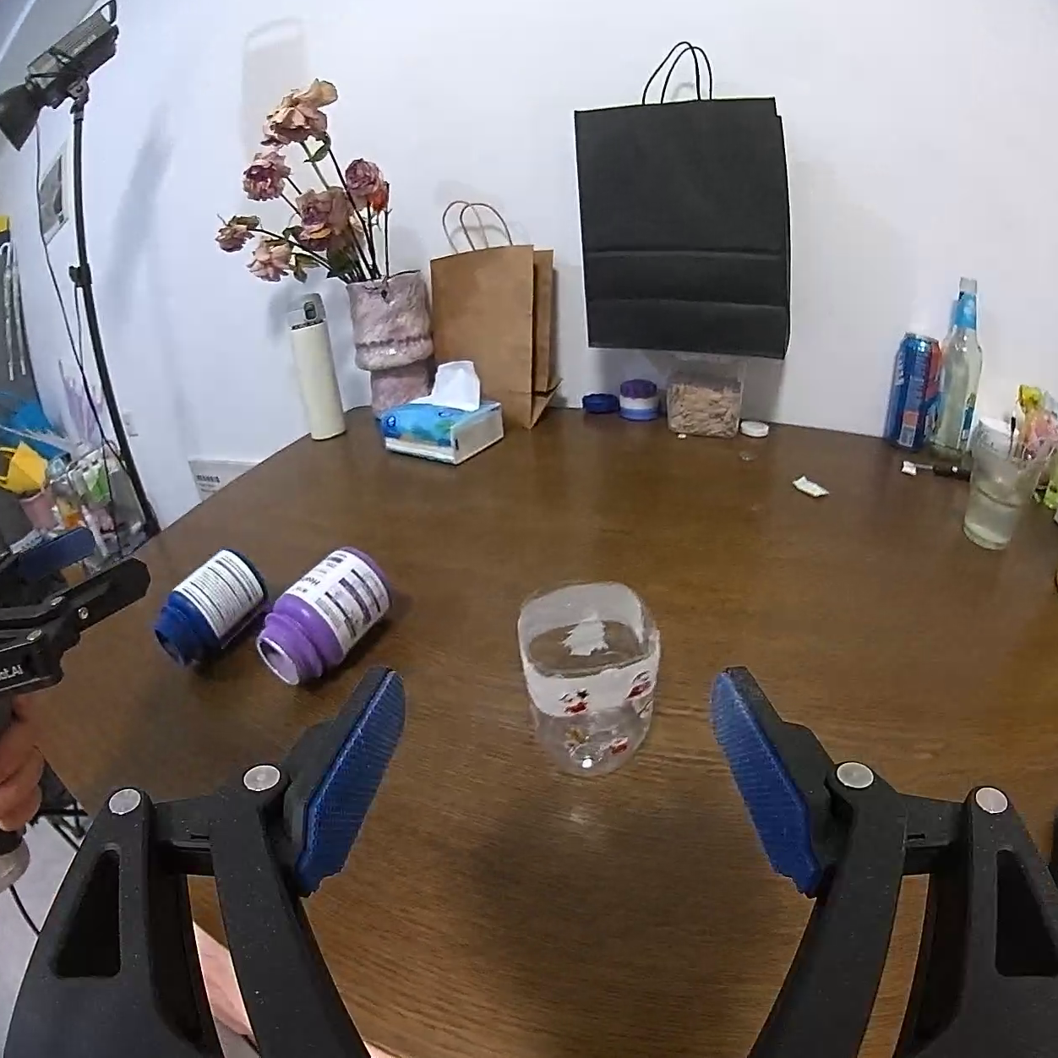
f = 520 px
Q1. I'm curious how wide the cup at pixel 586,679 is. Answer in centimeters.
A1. About 6.1 centimeters

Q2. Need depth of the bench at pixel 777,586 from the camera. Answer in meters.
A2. About 0.396 meters

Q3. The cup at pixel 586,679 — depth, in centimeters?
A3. About 21.6 centimeters

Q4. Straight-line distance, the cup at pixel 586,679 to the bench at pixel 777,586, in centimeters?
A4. About 24.6 centimeters

